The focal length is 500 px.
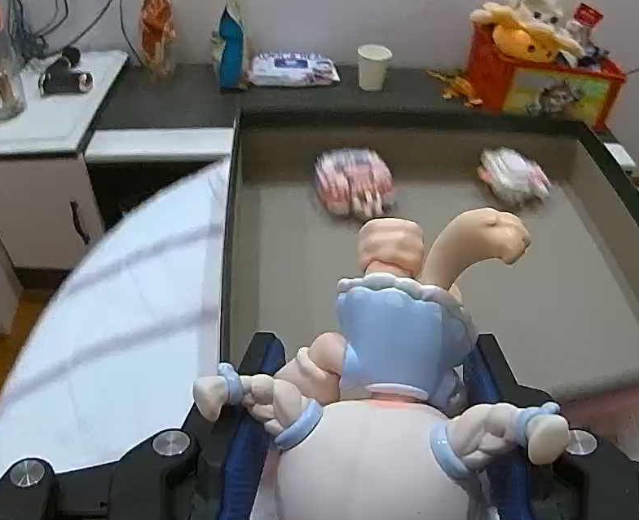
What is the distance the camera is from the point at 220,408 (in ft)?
0.291

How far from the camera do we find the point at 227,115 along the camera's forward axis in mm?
979

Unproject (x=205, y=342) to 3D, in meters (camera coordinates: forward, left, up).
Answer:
(0.280, 0.065, -0.047)

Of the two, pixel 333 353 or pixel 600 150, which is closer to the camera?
pixel 333 353

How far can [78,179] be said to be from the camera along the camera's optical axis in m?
0.901

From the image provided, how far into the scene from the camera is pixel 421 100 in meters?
1.062

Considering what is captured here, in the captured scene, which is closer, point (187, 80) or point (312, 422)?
point (312, 422)

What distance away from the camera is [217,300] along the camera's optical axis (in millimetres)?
301

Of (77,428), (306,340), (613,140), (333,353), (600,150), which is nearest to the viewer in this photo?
(333,353)

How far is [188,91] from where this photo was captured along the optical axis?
1.031 metres

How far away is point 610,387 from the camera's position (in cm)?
20.3

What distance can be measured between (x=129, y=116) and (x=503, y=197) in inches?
33.34

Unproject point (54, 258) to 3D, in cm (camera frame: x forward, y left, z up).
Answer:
(107.5, 63.1, -0.7)

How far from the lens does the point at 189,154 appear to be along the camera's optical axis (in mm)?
896

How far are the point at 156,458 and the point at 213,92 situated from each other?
105.4cm

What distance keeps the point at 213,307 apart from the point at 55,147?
29.11 inches

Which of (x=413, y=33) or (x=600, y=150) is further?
(x=413, y=33)

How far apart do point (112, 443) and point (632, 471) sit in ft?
0.784

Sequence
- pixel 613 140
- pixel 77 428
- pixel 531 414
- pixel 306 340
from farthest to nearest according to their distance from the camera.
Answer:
pixel 613 140 → pixel 306 340 → pixel 77 428 → pixel 531 414

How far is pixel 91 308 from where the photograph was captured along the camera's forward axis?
0.948 feet

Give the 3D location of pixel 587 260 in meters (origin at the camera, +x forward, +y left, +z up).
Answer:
(0.331, -0.195, -0.003)

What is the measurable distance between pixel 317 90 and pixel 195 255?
82.5 cm

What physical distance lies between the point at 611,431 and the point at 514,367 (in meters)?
0.071
